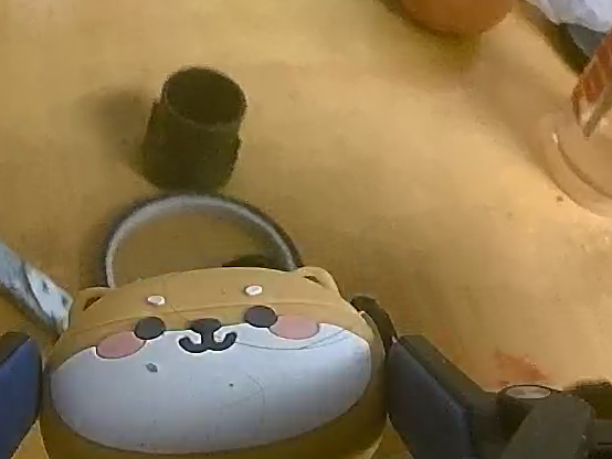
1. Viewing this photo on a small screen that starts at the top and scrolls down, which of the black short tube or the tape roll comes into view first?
The black short tube
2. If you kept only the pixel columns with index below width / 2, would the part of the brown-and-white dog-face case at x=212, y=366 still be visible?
Yes
